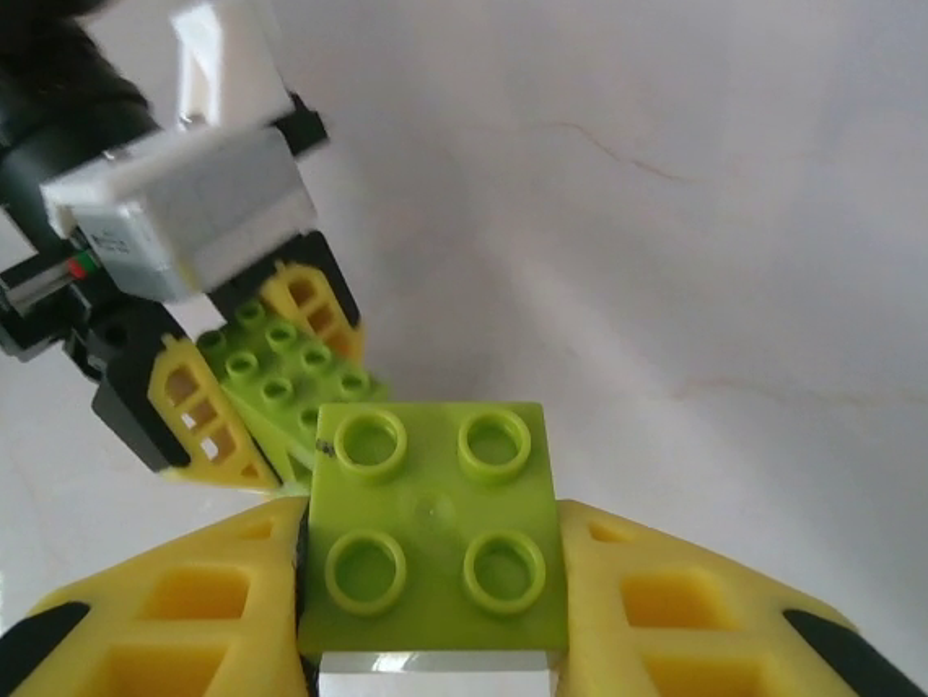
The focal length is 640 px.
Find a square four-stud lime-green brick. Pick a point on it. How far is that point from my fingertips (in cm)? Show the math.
Where the fingertips would meet: pixel (432, 535), depth ≈ 9.4 cm
Square four-stud lime-green brick: pixel (430, 520), depth ≈ 7.9 cm
Forward = object depth - fingertip depth = 7.9 - 9.4 = -1.5 cm
Right of the fingertips ≈ 0.0 cm
Down from the fingertips ≈ -0.7 cm
Total distance = √(forward² + right² + down²) = √((-1.5)² + 0.0² + (-0.7)²) = 1.7 cm
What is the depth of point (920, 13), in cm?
30.1
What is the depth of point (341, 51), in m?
0.426
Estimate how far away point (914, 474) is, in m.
0.224
